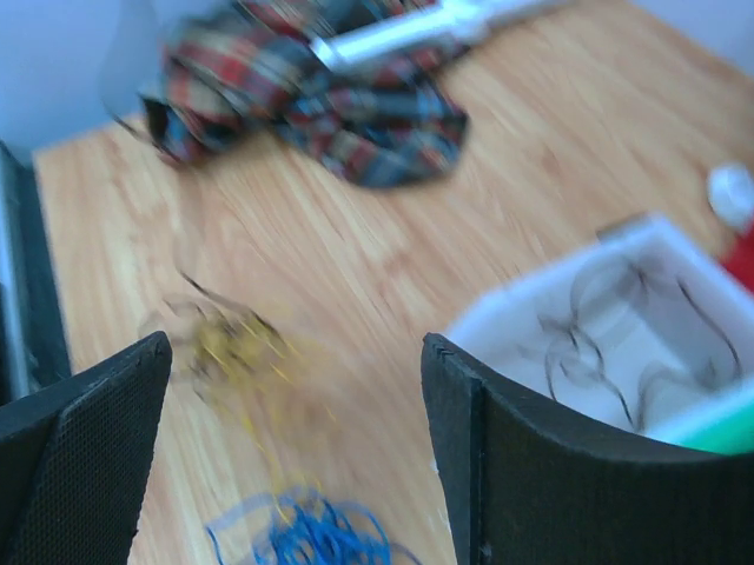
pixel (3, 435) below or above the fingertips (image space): below
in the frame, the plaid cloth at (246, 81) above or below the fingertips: above
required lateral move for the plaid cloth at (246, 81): left
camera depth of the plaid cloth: 17.8 inches
